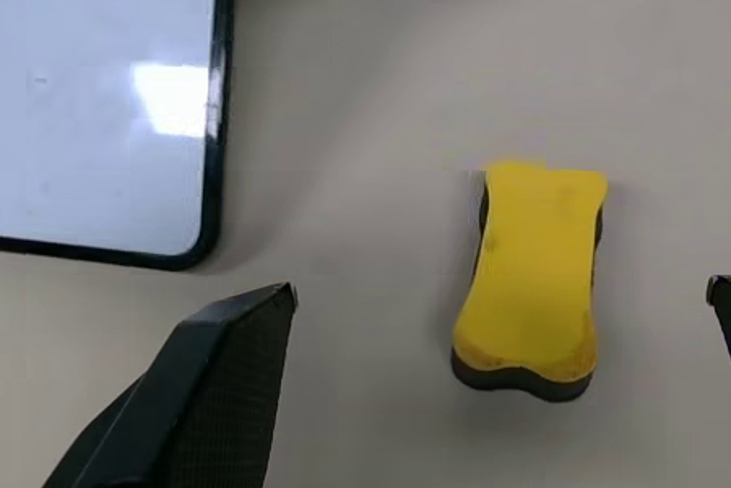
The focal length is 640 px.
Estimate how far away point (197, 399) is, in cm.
6.6
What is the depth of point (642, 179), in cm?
21.1
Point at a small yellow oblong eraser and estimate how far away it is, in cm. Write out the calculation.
Position in the image: (530, 274)
Opposite edges: (519, 389), (547, 169)
Size in the image = sqrt((547 - 519)**2 + (389 - 169)**2) = 222 px
Real size ~ 6.7 cm
Depth = focal length * real size / size in the image = 640 * 6.7 / 222 = 19.3 cm
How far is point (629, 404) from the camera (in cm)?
17.5
